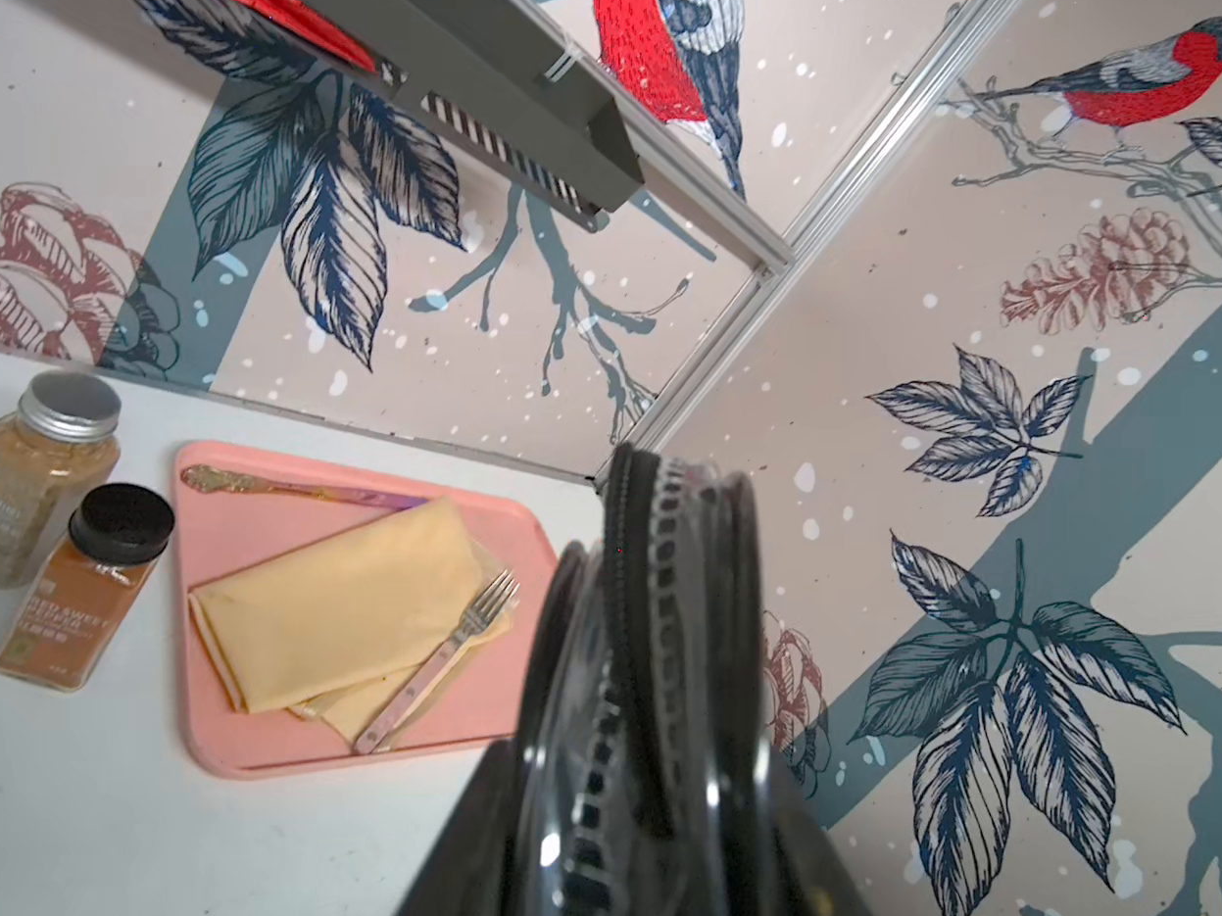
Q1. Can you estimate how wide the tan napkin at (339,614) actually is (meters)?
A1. 0.131 m

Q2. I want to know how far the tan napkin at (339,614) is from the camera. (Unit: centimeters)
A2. 50.1 cm

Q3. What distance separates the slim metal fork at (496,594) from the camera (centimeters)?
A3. 62.1 cm

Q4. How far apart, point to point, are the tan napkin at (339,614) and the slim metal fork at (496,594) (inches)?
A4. 6.1 in

